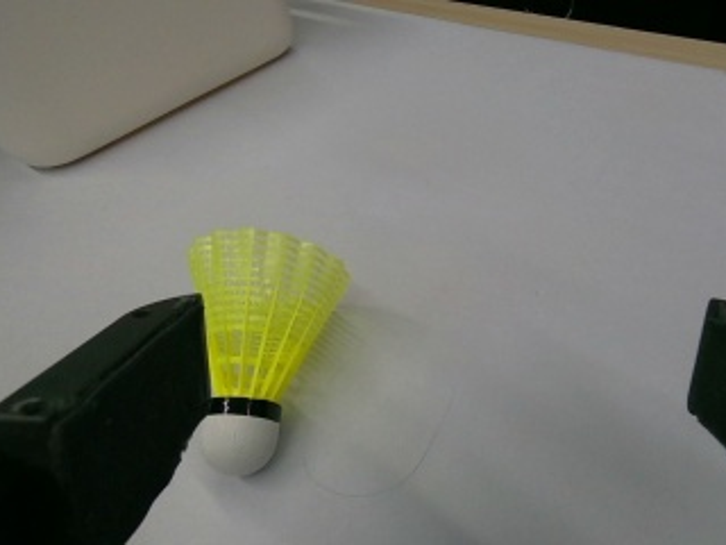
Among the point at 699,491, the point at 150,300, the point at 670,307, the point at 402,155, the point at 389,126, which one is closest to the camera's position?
the point at 699,491

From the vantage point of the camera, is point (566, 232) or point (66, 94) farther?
point (66, 94)

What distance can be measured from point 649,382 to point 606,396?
0.02 meters

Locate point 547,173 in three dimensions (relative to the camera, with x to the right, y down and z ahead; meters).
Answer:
(0.100, -0.054, 0.261)

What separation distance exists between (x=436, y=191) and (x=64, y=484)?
0.774 ft

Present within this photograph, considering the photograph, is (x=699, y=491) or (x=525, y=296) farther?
(x=525, y=296)

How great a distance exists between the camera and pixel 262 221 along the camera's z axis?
10.91 inches

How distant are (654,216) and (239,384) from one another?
0.20 metres

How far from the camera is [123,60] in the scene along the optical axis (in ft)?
1.13

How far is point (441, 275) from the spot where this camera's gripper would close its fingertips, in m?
0.11

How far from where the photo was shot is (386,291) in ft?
0.73

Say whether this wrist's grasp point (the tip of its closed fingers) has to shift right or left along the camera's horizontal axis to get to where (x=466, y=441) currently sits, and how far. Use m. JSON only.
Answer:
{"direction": "right", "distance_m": 0.019}

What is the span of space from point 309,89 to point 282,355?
266mm

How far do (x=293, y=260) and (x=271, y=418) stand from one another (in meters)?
0.06

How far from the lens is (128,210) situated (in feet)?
1.02

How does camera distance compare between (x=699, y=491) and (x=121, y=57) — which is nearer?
(x=699, y=491)

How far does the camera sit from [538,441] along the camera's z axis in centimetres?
16.3

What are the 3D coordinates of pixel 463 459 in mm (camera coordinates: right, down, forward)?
(34, 64, 165)

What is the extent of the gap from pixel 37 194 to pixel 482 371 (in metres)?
0.32

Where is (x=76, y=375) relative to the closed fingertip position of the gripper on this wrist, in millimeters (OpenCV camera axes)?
(-50, 5, -53)

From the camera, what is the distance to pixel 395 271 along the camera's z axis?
231 millimetres

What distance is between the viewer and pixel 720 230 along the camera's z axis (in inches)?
8.25

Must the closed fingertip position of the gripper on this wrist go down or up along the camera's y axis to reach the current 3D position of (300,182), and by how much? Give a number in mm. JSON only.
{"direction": "up", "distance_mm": 60}

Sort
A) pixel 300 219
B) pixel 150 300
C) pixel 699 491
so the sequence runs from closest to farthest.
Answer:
pixel 699 491
pixel 150 300
pixel 300 219

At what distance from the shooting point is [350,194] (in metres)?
0.28

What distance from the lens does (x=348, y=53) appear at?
421 mm

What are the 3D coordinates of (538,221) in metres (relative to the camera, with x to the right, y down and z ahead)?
(0.086, -0.025, 0.236)
